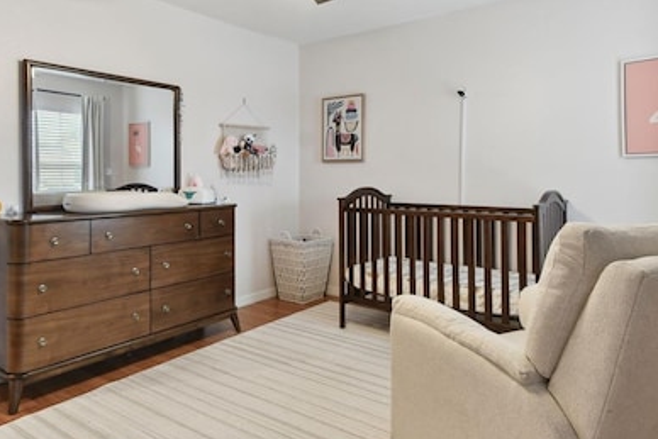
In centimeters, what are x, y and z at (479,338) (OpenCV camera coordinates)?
(44, 34, 152)

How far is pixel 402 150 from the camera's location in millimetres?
4124

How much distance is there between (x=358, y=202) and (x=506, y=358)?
99.5 inches

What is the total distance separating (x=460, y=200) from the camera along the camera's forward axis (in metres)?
3.86

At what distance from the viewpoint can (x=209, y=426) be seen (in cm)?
224

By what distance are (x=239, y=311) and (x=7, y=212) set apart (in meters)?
1.93

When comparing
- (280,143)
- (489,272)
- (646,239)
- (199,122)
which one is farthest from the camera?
(280,143)

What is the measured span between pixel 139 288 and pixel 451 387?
6.43 feet

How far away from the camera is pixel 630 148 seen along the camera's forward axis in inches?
124

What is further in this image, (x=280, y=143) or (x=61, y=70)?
(x=280, y=143)

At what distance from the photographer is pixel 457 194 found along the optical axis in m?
3.88

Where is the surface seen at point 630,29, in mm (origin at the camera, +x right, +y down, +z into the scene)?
(1887, -1203, 3088)

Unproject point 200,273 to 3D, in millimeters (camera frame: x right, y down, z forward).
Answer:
(-852, 347, 3274)

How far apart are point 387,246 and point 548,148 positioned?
1.31m

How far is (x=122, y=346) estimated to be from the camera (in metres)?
2.80

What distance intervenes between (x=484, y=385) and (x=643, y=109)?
248 cm

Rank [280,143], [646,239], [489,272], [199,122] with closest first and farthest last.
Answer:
[646,239]
[489,272]
[199,122]
[280,143]

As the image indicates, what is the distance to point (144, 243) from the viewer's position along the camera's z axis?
9.45 feet

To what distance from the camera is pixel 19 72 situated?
265 centimetres

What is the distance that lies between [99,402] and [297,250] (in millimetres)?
2094

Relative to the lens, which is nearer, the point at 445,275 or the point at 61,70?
the point at 61,70

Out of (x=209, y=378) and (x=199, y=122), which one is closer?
(x=209, y=378)

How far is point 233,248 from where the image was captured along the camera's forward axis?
355 centimetres
